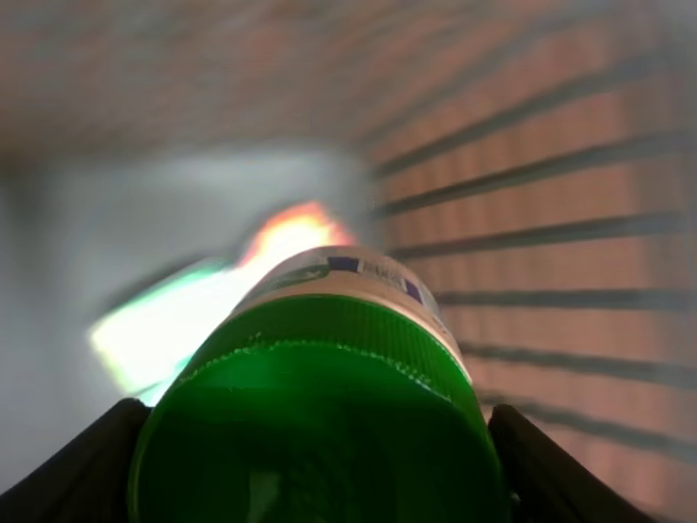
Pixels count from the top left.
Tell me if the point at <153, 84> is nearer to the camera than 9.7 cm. nope
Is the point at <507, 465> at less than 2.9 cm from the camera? nope
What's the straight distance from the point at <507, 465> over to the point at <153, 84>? 22.2 cm
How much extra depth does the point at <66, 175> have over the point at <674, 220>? 6.9 cm
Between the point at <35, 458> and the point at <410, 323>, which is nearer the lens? the point at <410, 323>
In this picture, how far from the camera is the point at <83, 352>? 28.6 cm
